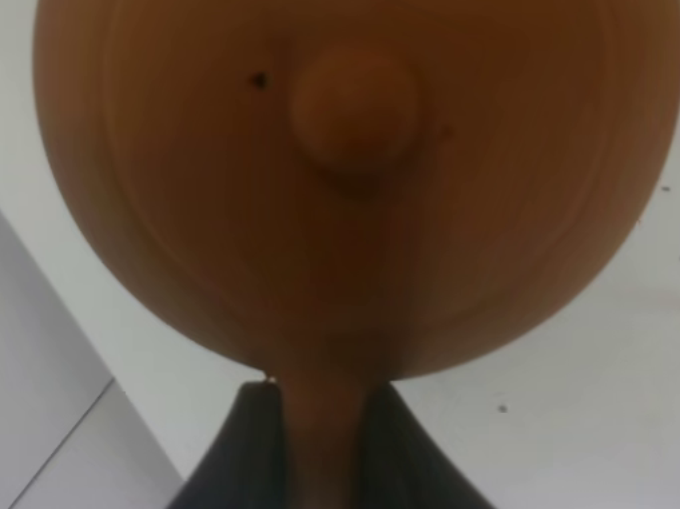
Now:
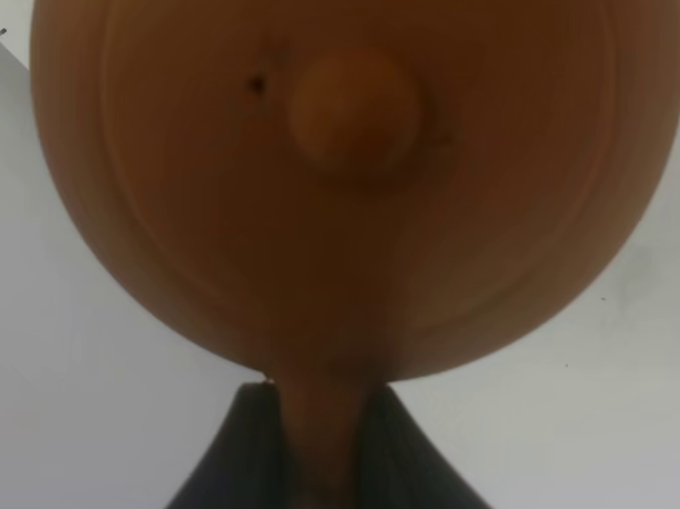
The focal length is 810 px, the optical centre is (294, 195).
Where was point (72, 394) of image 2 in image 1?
out of view
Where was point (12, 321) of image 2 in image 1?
out of view
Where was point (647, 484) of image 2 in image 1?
out of view
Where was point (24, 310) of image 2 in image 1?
out of view
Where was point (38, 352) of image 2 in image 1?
out of view
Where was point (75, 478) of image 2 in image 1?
out of view
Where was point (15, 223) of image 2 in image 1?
out of view
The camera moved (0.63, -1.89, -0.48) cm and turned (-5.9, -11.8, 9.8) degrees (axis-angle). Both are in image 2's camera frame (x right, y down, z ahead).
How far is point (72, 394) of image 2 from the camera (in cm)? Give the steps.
Same point in image 1: out of view, so can't triangulate
Depth by eye: about 40.6 cm
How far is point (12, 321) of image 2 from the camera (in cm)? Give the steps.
Same point in image 1: out of view, so can't triangulate
Depth by eye: about 38.1 cm
